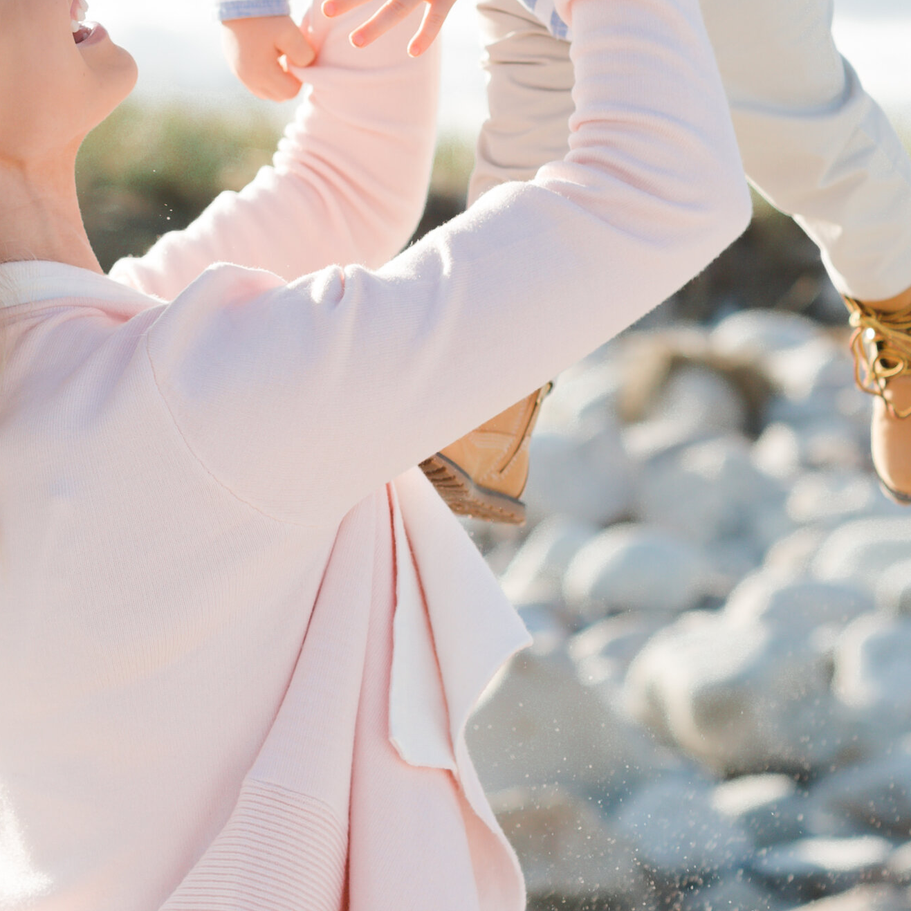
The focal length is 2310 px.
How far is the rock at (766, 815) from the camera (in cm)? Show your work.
Edges: (712, 804), (806, 804)
Actual span ≈ 22.3 cm
Span in pixels = 806 − 712 = 94 px
Distance from the camera = focal length × actual span ÷ span in pixels = 2310 × 22.3 ÷ 94 = 548.0 cm
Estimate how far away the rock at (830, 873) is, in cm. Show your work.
Edges: (755, 876), (890, 843)
Actual span ≈ 31.4 cm
Span in pixels = √((890 − 755)² + (876 − 843)²) = 139 px
Distance from the camera = focal length × actual span ÷ span in pixels = 2310 × 31.4 ÷ 139 = 521.8 cm
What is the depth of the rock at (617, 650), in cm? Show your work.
Edges: (654, 611), (591, 685)
Actual span ≈ 27.5 cm
Span in pixels = √((654 − 591)² + (685 − 611)²) = 97 px
Distance from the camera = focal length × actual span ÷ span in pixels = 2310 × 27.5 ÷ 97 = 654.9 cm
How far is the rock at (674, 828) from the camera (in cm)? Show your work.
Edges: (644, 783), (714, 877)
Actual span ≈ 26.8 cm
Span in pixels = √((714 − 644)² + (877 − 783)²) = 117 px
Distance from the camera = focal length × actual span ÷ span in pixels = 2310 × 26.8 ÷ 117 = 529.1 cm
